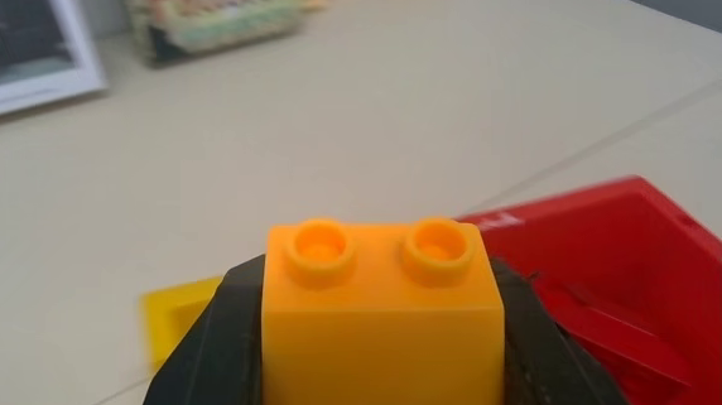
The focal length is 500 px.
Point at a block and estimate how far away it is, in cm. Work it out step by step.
Pixel: (384, 314)
Endpoints: (263, 366), (503, 363)
Span in pixels = sqrt((503 - 263)^2 + (366 - 363)^2) = 240 px
Real span: about 3.2 cm
Distance = focal length * real span / span in pixels = 500 * 3.2 / 240 = 6.7 cm
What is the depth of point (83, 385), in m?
0.25
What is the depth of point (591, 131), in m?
0.41
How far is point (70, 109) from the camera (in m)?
0.43
